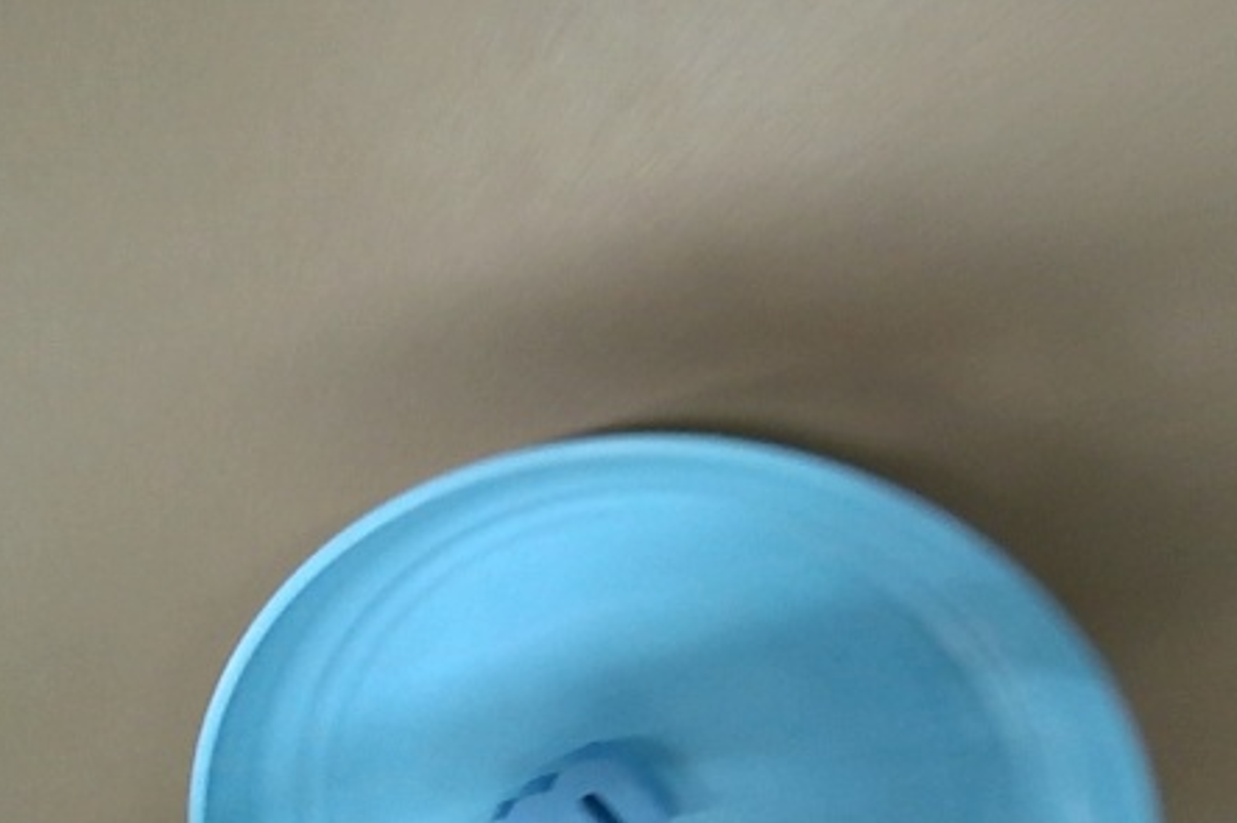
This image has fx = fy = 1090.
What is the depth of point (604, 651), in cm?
22.5
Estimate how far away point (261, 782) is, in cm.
22.7
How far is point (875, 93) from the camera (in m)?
0.195
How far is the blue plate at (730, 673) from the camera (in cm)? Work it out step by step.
Actual size ≈ 19.4 cm
Edges: (188, 818), (1160, 818)
Apparent size = 1160 - 188 = 972 px
Distance from the camera = focal length × actual size / apparent size = 1090 × 19.4 / 972 = 21.8 cm
